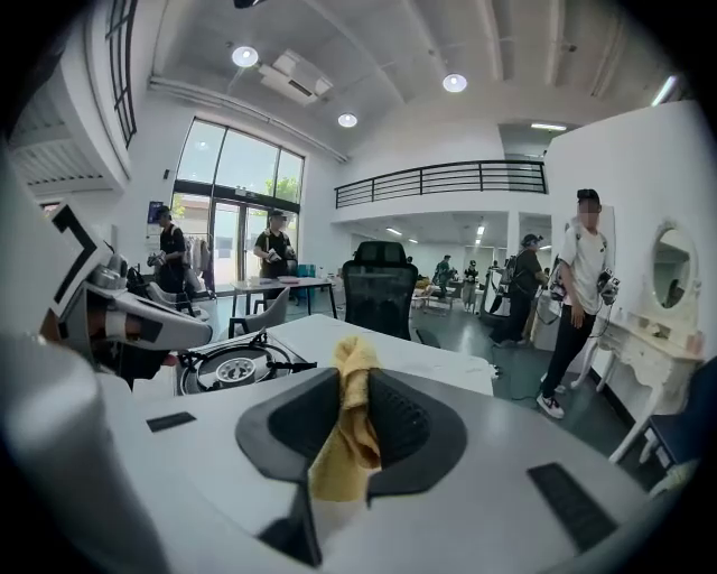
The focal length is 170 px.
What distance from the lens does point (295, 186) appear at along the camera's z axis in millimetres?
4640

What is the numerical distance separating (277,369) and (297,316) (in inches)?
109.31

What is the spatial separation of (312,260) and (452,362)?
516.4 centimetres

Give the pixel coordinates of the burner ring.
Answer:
(232,367)

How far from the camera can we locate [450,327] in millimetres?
2636

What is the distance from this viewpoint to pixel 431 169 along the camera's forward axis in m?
3.543

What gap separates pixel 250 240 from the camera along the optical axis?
3.983m

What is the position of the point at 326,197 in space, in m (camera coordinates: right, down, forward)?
(-1.028, -2.966, 5.254)

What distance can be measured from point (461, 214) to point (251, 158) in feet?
18.433

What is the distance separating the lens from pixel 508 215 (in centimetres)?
275.1

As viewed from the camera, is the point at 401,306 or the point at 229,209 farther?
the point at 229,209

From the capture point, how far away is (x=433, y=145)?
3.390 meters

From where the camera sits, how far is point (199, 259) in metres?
2.854

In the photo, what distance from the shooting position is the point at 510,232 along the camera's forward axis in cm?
273.1

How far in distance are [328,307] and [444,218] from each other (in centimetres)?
361.6

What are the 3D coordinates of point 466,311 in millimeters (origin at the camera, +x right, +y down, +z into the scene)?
(2610, 589, 3623)

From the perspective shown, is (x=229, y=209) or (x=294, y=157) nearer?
(x=229, y=209)

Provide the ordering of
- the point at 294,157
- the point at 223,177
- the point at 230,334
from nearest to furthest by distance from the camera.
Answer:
1. the point at 230,334
2. the point at 223,177
3. the point at 294,157
